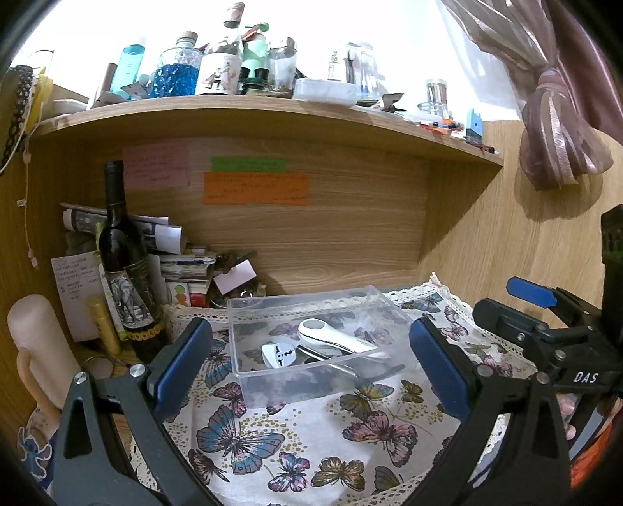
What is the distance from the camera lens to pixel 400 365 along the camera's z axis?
11.69 inches

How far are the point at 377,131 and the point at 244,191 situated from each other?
266 millimetres

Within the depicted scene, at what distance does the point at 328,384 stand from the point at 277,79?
42.5 centimetres

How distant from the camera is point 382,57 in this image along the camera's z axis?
42.1 centimetres

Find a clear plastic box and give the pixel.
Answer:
[249,373]

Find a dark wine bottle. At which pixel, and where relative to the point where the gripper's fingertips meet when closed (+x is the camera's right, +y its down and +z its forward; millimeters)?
(125,268), offset (-230, -13, 99)

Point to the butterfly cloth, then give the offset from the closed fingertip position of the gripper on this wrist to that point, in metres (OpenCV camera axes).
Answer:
[312,436], offset (0.001, 0.173, 0.079)

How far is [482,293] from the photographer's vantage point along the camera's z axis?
40.0 cm

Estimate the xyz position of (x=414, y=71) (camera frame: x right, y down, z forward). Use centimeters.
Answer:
(27.1, -47.3, 45.0)

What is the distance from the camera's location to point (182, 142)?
1.186 feet

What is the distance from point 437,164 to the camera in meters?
0.508

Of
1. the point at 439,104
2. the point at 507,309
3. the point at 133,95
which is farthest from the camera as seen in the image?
the point at 439,104

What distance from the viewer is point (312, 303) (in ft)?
1.334

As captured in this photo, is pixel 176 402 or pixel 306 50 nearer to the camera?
pixel 176 402

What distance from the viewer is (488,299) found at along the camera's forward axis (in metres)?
0.114

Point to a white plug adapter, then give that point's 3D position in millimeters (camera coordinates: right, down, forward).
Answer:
(278, 354), at (-43, 137, 295)

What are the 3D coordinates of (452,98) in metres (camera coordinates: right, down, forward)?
(0.358, -0.389, 0.436)

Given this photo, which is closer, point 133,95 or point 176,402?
point 176,402

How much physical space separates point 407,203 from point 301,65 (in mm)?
400

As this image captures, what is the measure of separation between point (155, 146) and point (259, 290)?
34.4cm

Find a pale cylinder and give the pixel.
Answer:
[37,346]

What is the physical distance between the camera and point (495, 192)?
358 millimetres
